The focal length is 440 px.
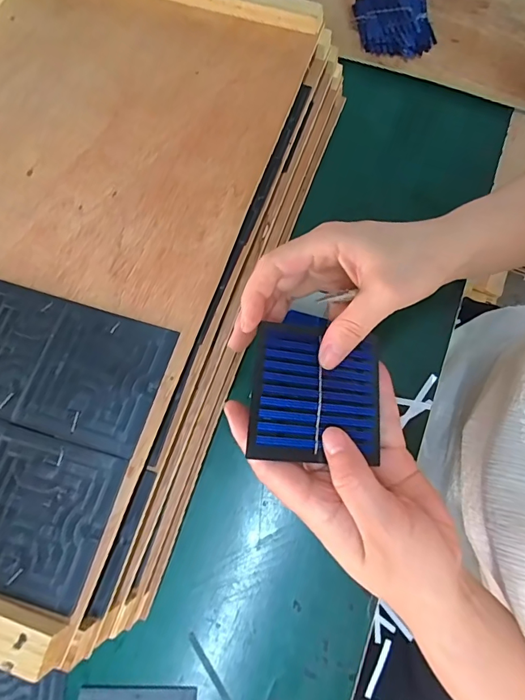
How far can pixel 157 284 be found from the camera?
1.000 feet

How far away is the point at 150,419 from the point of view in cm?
28.2

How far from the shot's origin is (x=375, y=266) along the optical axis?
0.808 ft

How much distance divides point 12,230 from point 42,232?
0.021 metres

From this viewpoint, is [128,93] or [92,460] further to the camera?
[128,93]

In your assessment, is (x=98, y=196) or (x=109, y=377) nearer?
(x=109, y=377)

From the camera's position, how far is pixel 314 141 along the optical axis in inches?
15.08

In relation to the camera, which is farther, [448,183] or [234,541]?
[448,183]

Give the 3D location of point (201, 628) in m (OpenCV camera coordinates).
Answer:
(-0.042, 0.197, 0.357)

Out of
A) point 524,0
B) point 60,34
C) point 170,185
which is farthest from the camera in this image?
point 524,0

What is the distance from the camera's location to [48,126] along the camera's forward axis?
1.100 feet

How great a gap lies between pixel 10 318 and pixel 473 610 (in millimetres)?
332

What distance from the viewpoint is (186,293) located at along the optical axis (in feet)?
0.980

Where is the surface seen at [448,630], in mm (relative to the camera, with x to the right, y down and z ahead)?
(98, 144, 246)

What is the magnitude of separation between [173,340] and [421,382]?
0.705ft

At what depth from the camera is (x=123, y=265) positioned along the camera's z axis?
31.1 cm

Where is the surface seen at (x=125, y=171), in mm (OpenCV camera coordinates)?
(-104, -137, 325)

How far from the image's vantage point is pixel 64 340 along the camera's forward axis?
11.75 inches

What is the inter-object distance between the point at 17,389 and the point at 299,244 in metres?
0.199

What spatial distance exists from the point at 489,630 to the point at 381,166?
376mm

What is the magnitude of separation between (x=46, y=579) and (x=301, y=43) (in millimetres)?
418

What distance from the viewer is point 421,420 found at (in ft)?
1.215

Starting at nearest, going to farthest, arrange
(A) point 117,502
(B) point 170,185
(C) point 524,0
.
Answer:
(A) point 117,502 → (B) point 170,185 → (C) point 524,0
